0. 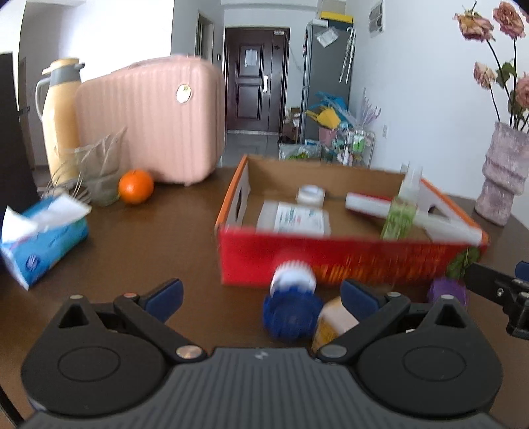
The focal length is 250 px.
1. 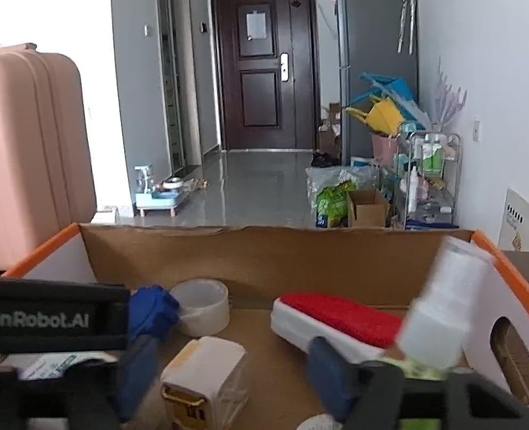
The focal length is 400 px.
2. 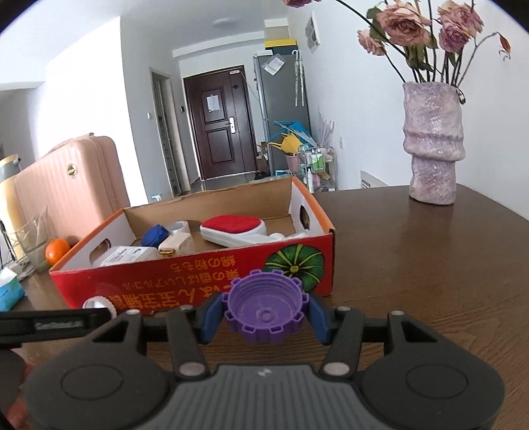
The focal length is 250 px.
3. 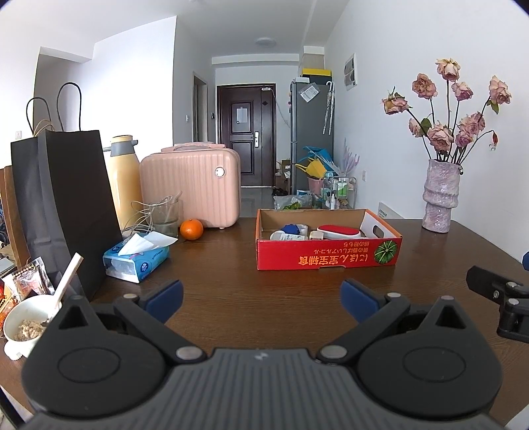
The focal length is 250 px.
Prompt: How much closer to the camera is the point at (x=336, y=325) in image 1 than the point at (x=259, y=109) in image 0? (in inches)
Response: 164.5

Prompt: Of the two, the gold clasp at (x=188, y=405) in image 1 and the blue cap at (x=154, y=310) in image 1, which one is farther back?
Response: blue cap

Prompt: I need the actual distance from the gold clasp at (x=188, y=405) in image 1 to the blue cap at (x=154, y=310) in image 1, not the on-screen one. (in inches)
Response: 3.6

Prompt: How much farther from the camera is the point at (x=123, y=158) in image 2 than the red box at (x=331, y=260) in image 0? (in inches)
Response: 85.8

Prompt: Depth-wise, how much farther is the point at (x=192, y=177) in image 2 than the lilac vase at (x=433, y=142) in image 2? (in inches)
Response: 157.7

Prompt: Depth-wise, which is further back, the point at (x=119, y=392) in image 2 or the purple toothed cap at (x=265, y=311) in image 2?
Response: purple toothed cap at (x=265, y=311) in image 2

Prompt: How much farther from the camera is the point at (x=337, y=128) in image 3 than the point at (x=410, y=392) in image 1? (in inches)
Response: 110.9

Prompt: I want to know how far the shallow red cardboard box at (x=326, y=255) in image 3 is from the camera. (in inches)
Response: 20.1

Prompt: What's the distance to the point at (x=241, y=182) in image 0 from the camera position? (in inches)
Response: 13.6

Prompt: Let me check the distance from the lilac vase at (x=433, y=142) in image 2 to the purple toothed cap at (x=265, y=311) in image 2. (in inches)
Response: 17.2

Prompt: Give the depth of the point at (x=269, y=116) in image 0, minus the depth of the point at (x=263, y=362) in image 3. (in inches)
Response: 173.7

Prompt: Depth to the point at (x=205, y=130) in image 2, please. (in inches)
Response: 171.6

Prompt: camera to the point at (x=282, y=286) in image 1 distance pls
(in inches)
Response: 12.5

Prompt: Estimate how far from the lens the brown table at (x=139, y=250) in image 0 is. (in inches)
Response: 11.4

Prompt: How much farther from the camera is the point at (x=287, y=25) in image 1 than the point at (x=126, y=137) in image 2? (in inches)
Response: 77.3

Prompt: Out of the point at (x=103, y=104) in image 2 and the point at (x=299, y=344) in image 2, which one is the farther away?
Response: point at (x=103, y=104) in image 2

